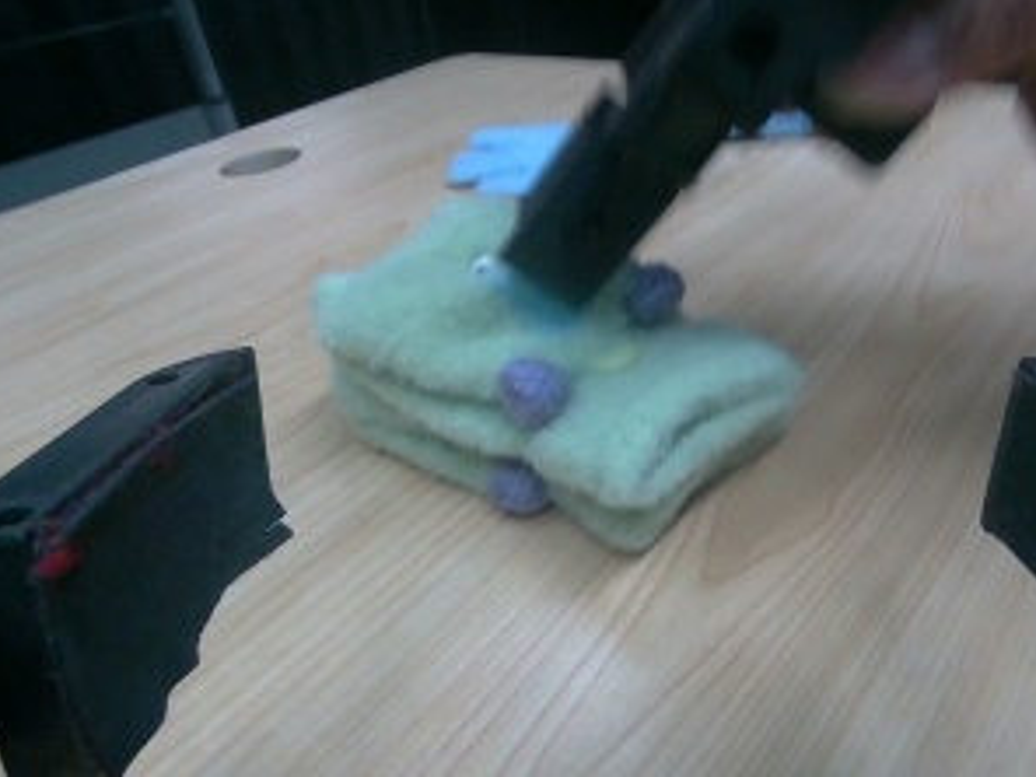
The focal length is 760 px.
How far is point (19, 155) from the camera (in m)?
1.426
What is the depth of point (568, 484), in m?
0.168
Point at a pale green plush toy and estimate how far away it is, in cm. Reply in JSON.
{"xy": [586, 411], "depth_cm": 16.9}
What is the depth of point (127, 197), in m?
0.441
